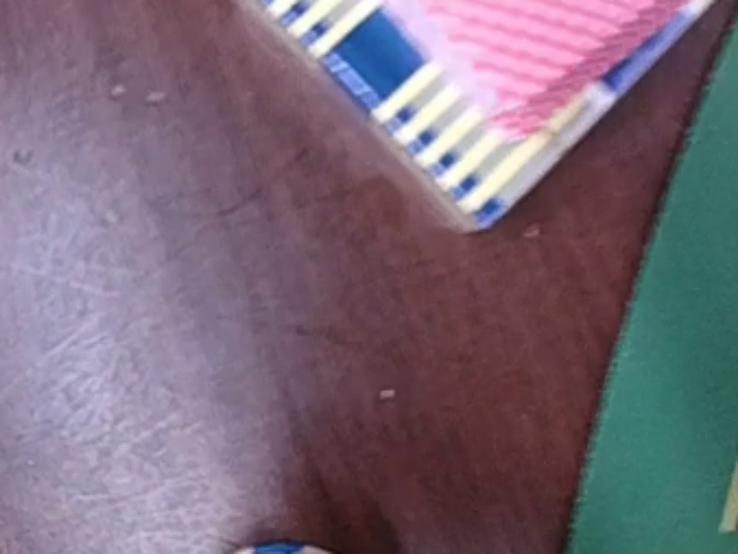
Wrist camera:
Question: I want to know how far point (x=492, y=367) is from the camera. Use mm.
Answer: Relative to the camera, point (x=492, y=367) sits at a depth of 141 millimetres.

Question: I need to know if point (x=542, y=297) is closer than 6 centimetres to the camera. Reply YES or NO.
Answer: NO

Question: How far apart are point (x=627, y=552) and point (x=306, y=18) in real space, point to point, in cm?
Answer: The segment joining point (x=627, y=552) and point (x=306, y=18) has a length of 12.1 centimetres.

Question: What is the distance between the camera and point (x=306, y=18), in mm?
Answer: The z-distance from the camera to point (x=306, y=18) is 119 millimetres.

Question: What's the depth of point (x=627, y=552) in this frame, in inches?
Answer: Measured from the camera, point (x=627, y=552) is 5.6 inches away.

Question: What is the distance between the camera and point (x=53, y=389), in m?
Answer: The distance from the camera to point (x=53, y=389) is 0.138 metres.

